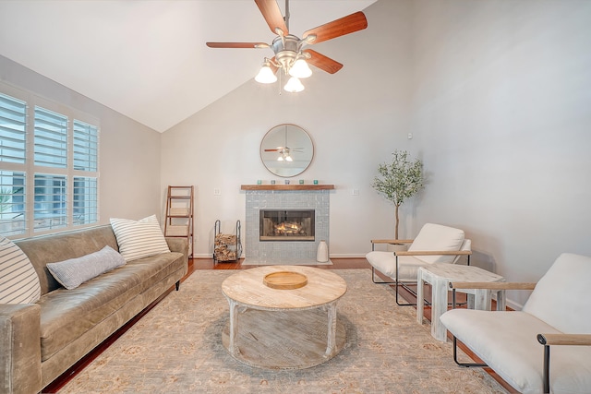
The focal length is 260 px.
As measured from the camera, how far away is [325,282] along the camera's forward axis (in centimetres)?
220

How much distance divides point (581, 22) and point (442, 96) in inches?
68.6

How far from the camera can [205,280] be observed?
137 inches

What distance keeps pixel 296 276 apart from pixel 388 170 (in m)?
3.20

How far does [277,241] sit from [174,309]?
89.5 inches

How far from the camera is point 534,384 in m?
1.14

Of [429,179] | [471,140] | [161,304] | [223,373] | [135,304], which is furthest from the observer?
[429,179]

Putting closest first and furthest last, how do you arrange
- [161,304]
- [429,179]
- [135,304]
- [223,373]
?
1. [223,373]
2. [135,304]
3. [161,304]
4. [429,179]

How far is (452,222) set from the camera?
363cm

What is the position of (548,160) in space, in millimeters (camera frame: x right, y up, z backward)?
(2271, 331, -2357)

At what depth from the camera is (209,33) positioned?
3.11 meters

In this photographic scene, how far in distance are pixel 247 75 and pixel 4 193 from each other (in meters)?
3.52

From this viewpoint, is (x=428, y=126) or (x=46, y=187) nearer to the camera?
(x=46, y=187)

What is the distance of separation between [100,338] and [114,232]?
1.31 m

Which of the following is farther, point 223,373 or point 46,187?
point 46,187

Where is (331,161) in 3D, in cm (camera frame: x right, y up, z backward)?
(66, 64, -477)

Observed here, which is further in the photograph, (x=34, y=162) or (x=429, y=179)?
(x=429, y=179)

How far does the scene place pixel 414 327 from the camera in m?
2.32

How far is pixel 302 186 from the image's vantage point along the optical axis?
4602mm

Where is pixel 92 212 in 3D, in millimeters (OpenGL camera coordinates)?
(-2418, -187, -3139)

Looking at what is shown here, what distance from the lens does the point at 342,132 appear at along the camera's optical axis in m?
4.78

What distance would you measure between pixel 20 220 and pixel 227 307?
1934 mm

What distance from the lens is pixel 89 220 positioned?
3.08 meters
